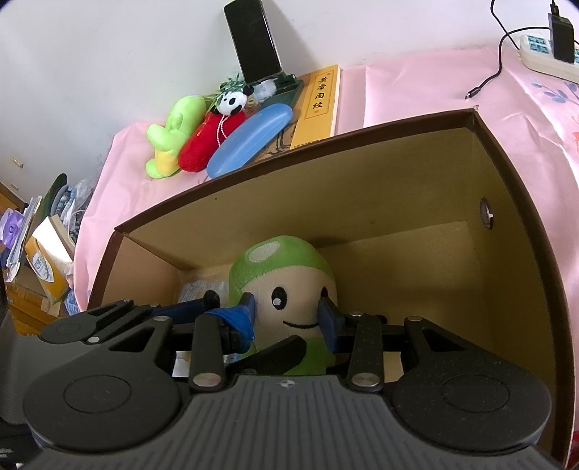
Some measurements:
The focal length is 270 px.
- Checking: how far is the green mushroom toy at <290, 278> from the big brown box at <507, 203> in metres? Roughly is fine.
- 0.12 m
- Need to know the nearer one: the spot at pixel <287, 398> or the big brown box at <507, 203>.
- The spot at pixel <287, 398>
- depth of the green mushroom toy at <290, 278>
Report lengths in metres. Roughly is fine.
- 0.14 m
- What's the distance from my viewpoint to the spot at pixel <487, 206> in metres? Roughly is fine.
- 0.13 m
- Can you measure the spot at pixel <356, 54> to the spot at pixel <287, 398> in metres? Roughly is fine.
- 0.50 m
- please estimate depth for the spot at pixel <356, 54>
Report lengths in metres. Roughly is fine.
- 0.38 m
